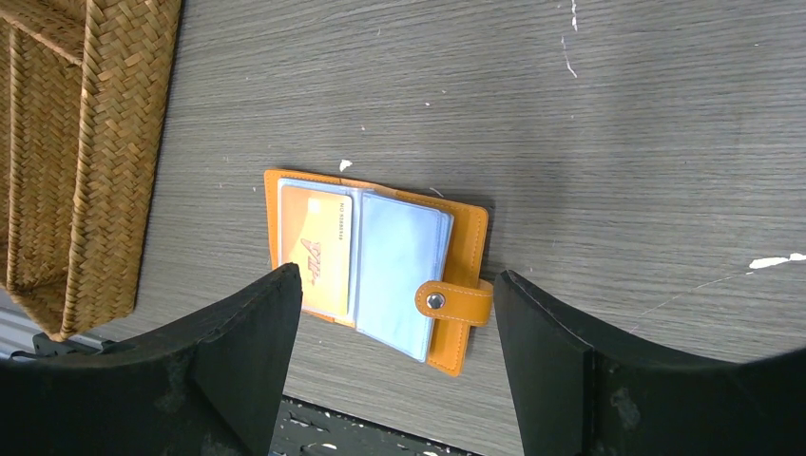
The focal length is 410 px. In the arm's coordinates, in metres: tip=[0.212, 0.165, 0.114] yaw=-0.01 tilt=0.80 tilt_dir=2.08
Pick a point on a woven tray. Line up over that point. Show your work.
Woven tray: pixel (85, 57)
Where the gripper would land: (471, 231)
Error right in the picture ≈ -0.235 m
Error up in the picture ≈ 0.099 m
Picture right, in the arm's axes = (cos(yaw), sin(yaw)) = (cos(-0.01), sin(-0.01)) = (1.000, -0.010)
Picture up, in the arm's axes = (-sin(yaw), cos(yaw)) = (0.010, 1.000)
Move = error right × picture right + error up × picture up = -0.235 × (1.000, -0.010) + 0.099 × (0.010, 1.000) = (-0.234, 0.101) m
New position = tip + move = (0.212, 0.165) + (-0.234, 0.101) = (-0.022, 0.266) m
Distance to move = √((-0.234)² + 0.101²) = 0.255 m
Lined up to begin with (within 0.02 m)? 0.255 ≥ 0.02, so no
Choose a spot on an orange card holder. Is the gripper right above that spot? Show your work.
Orange card holder: pixel (454, 299)
Where the gripper would land: (471, 231)
Error right in the picture ≈ -0.002 m
Error up in the picture ≈ -0.034 m
Picture right, in the arm's axes = (cos(yaw), sin(yaw)) = (cos(-0.01), sin(-0.01)) = (1.000, -0.010)
Picture up, in the arm's axes = (-sin(yaw), cos(yaw)) = (0.010, 1.000)
Move = error right × picture right + error up × picture up = -0.002 × (1.000, -0.010) + (-0.034) × (0.010, 1.000) = (-0.002, -0.034) m
New position = tip + move = (0.212, 0.165) + (-0.002, -0.034) = (0.210, 0.131) m
Distance to move = √((-0.002)² + (-0.034)²) = 0.034 m
Lined up (within 0.02 m)? 0.034 ≥ 0.02, so no
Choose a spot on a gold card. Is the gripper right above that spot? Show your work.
Gold card: pixel (315, 211)
Where the gripper would land: (471, 231)
Error right in the picture ≈ -0.108 m
Error up in the picture ≈ 0.002 m
Picture right, in the arm's axes = (cos(yaw), sin(yaw)) = (cos(-0.01), sin(-0.01)) = (1.000, -0.010)
Picture up, in the arm's axes = (-sin(yaw), cos(yaw)) = (0.010, 1.000)
Move = error right × picture right + error up × picture up = -0.108 × (1.000, -0.010) + 0.002 × (0.010, 1.000) = (-0.108, 0.003) m
New position = tip + move = (0.212, 0.165) + (-0.108, 0.003) = (0.104, 0.168) m
Distance to move = √((-0.108)² + 0.003²) = 0.108 m
Lined up (within 0.02 m)? 0.108 ≥ 0.02, so no
